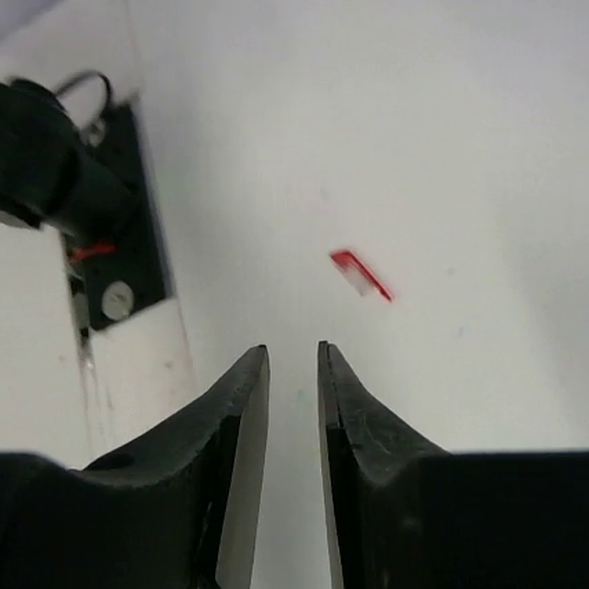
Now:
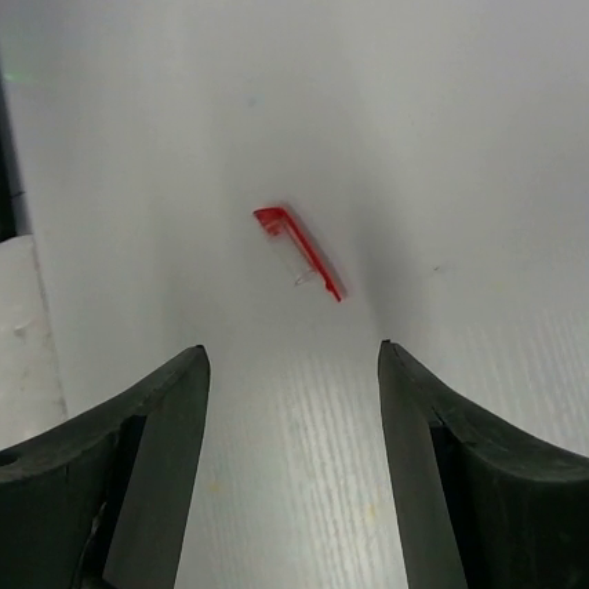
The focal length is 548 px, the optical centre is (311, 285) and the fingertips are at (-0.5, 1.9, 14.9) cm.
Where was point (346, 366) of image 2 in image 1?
[399, 344]
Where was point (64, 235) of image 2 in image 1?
[200, 293]
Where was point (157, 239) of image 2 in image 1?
[265, 284]
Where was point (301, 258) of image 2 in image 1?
[363, 279]
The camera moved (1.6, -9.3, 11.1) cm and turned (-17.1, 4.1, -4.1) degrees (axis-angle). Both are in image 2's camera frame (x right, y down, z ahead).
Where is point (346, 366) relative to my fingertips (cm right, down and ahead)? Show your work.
In image 1: (399, 344)
Lens distortion: small
Corrected for the turn = (399, 344) rotated by (17.1, -4.1, 4.1) degrees = (361, 184)
Disparity in y = 184 − 366 = -182 px
Pixels from centre = 184 − 285 = -101 px
Depth = (focal length × move down − pixels from centre × move ahead) / disparity = (548 × (-9.3) − (-101) × 11.1) / (-182) = (-5096.4 − (-1121.1)) / (-182) = -3975.3 / (-182) = 21.8 cm
Right of the camera = (x − centre x) × depth / focal length = (346 − 311) × 21.8 / 548 = 1.4 cm
Down from the camera = (y − centre y) × depth / focal length = (366 − 285) × 21.8 / 548 = 3.2 cm
Offset = (right, down, depth) − fingertips = (1.4, 3.2, 21.8) − (-0.5, 1.9, 14.9) = (1.9, 1.3, 6.9) cm
Between the fingers? no
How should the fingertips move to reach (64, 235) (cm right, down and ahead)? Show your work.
In image 1: (200, 293)
Lens distortion: small
Corrected for the turn = (200, 293) rotated by (17.1, -4.1, 4.1) degrees = (158, 114)
Disparity in y = 114 − 235 = -121 px
Pixels from centre = 114 − 285 = -171 px
Depth = (focal length × move down − pixels from centre × move ahead) / disparity = (548 × (-9.3) − (-171) × 11.1) / (-121) = (-5096.4 − (-1898.1)) / (-121) = -3198.3 / (-121) = 26.4 cm
Right of the camera = (x − centre x) × depth / focal length = (64 − 311) × 26.4 / 548 = -11.9 cm
Down from the camera = (y − centre y) × depth / focal length = (235 − 285) × 26.4 / 548 = -2.4 cm
Offset = (right, down, depth) − fingertips = (-11.9, -2.4, 26.4) − (-0.5, 1.9, 14.9) = (-11.4, -4.3, 11.5) cm
Between the fingers? no
